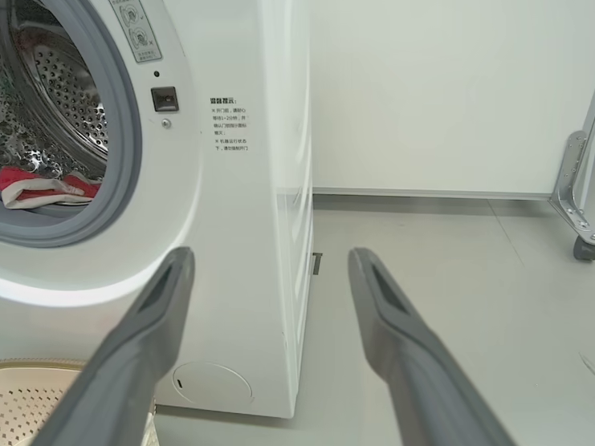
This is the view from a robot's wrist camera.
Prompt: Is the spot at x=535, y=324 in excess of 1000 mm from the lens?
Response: No

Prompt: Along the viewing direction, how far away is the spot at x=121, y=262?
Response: 425 mm

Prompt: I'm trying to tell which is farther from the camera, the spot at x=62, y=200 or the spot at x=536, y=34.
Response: The spot at x=536, y=34

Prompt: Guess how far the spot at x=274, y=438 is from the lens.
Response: 531 mm

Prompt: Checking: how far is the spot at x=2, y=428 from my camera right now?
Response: 472 mm

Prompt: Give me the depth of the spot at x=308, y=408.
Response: 574 mm

